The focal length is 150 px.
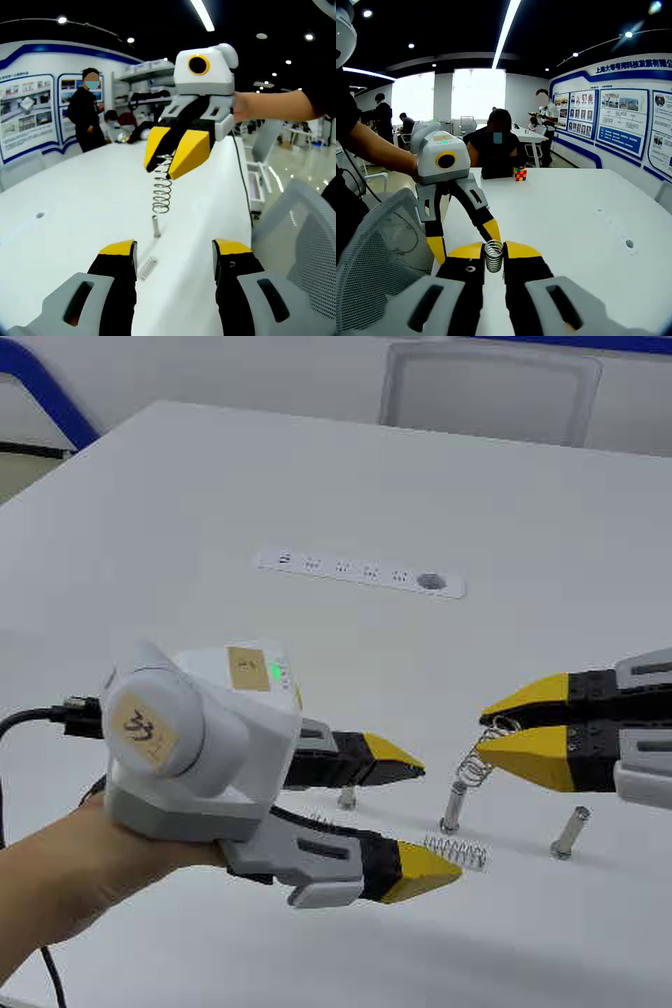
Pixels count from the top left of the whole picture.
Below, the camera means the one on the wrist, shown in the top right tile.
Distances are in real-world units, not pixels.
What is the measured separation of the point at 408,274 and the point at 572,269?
0.394 m

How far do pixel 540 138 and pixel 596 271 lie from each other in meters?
2.160

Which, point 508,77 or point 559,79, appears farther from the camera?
point 508,77

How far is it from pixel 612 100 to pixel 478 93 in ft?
12.392

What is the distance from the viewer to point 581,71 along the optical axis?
2575 mm

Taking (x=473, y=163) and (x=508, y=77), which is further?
(x=508, y=77)

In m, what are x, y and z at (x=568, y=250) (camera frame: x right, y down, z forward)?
(0.181, 0.222, 0.332)

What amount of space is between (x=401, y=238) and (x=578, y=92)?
3.900 metres

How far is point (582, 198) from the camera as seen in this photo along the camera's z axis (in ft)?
1.931

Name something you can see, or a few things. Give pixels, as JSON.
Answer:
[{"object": "held spring", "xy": [493, 255]}]

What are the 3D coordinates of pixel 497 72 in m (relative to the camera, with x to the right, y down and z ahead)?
(-0.170, -3.107, 4.083)

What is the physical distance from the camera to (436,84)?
3.945 meters

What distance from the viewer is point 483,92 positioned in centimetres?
426.0

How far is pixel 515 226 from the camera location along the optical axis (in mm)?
422

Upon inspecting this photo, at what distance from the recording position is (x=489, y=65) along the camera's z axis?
12.751 ft

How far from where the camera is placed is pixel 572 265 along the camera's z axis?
0.926ft

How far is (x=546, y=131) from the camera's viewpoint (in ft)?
8.407
